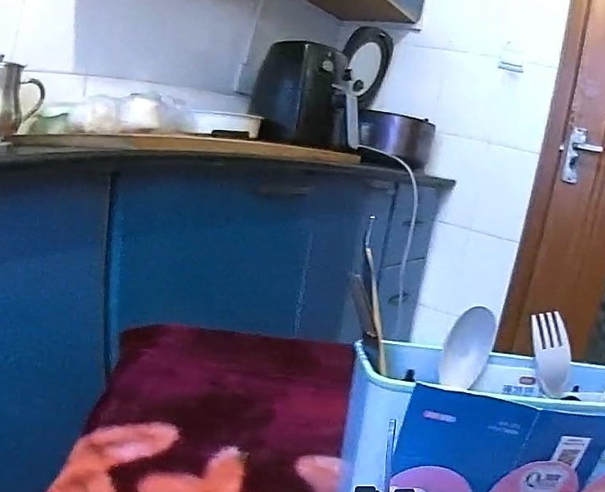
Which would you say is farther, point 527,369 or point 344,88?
point 344,88

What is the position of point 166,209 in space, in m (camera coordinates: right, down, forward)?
(-0.182, -0.054, 0.666)

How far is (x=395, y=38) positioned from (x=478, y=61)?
0.308 metres

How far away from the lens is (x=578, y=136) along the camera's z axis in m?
1.361

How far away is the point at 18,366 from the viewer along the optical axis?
502 millimetres

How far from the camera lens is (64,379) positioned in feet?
1.844

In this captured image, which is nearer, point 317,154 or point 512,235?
point 317,154

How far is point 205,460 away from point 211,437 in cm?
3.1

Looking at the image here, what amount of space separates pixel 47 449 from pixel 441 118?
1486 mm

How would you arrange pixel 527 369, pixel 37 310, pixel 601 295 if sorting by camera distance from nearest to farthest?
pixel 527 369 < pixel 37 310 < pixel 601 295

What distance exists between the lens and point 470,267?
1600mm

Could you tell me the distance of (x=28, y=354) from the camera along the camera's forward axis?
514 mm

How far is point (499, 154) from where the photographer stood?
5.001ft

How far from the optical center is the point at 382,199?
1.237m

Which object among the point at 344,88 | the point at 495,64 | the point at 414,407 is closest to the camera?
the point at 414,407

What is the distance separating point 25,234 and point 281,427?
13.63 inches

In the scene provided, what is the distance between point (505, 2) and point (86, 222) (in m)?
1.497

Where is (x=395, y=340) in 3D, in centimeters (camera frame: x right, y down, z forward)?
(30.2, 30.5, 160.1)

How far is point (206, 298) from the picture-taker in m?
0.777

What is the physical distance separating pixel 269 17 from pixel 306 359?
1250mm

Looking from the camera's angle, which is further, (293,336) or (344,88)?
(344,88)

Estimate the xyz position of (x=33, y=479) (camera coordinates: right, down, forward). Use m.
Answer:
(-0.356, 0.265, 0.528)

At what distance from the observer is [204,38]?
1.276 m
